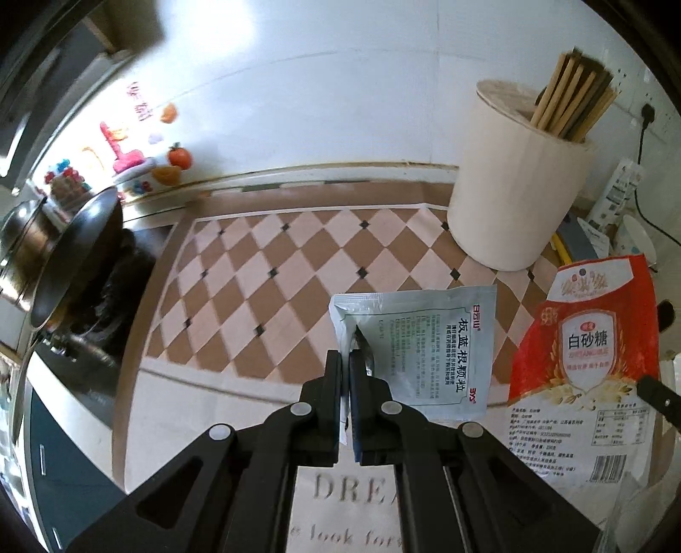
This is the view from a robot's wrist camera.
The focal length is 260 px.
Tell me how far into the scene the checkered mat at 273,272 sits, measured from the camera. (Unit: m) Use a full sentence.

The camera is separated from the checkered mat at 273,272 by 0.362 m.

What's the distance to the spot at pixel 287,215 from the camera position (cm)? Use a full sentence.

The distance from the camera to the spot at pixel 287,215 is 42.0 cm.

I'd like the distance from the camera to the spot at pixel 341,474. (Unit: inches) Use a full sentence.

In camera coordinates, the spot at pixel 341,474 has a depth of 8.6 in.

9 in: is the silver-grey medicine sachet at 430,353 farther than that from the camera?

No

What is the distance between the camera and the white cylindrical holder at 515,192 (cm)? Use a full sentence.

The white cylindrical holder at 515,192 is at a depth of 22.1 cm.

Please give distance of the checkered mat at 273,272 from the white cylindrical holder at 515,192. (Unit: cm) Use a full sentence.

The distance of the checkered mat at 273,272 from the white cylindrical holder at 515,192 is about 33.0 cm.

